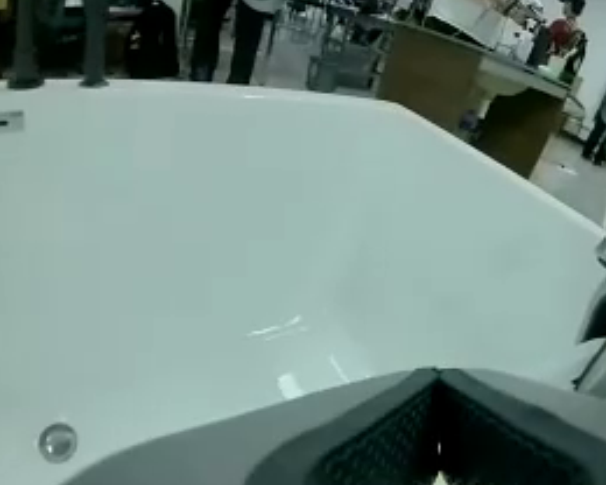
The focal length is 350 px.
Out of the point at (518, 166) and the point at (418, 313), which is closer in?
=> That's the point at (418, 313).
Depth reading at the point at (241, 318) (centimetres)?
=> Approximately 72.0 cm.
Can you tell how far the point at (455, 101) is from the camera (centimetres)?
=> Estimated at 102.7 cm.
How far is the point at (518, 166) located from the point at (418, 313) (centimetres)?
=> Roughly 133.0 cm.
Of the point at (518, 199) and the point at (464, 266), is the latter farther from the camera? Yes or no?
=> yes
